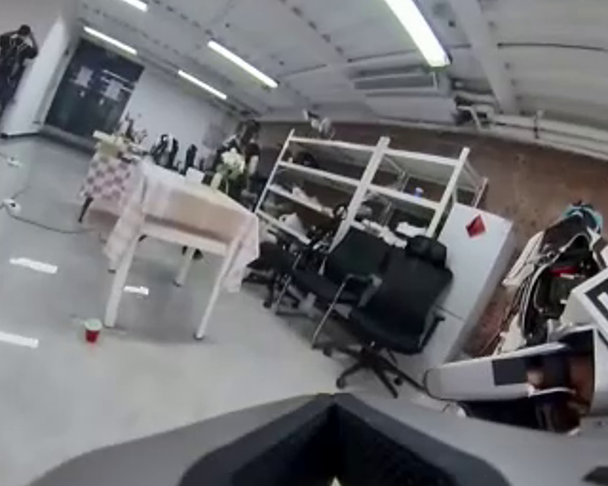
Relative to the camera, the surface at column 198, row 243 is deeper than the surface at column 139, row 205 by 0.24 m.
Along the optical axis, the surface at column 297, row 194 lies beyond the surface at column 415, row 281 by 1.71 m.
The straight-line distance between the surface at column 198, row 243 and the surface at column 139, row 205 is 0.34 m.
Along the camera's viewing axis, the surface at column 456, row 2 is 1.46 m out.
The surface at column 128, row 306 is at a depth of 1.48 m.
